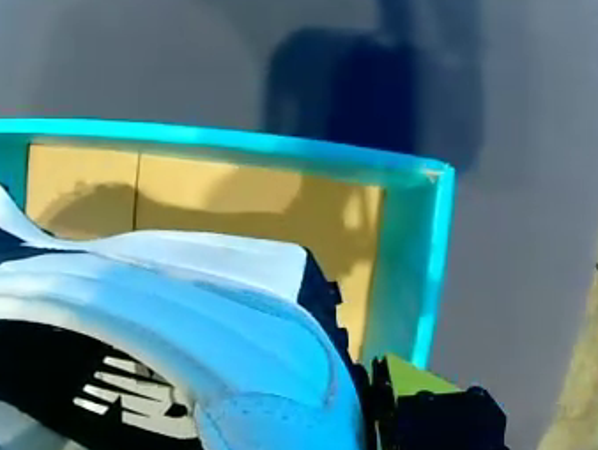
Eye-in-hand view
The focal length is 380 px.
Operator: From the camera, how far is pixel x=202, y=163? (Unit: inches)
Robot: 11.8 inches.
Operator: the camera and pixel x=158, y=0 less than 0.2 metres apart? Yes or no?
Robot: No.
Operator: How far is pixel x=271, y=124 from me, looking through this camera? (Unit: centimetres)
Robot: 30.0 centimetres.
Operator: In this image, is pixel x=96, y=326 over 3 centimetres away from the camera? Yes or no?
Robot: Yes.
